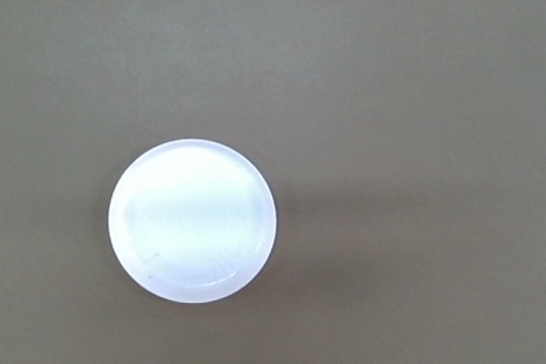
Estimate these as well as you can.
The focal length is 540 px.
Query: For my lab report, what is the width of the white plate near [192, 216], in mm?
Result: Somewhere near 185 mm.
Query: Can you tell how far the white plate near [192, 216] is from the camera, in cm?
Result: Maybe 60.6 cm.
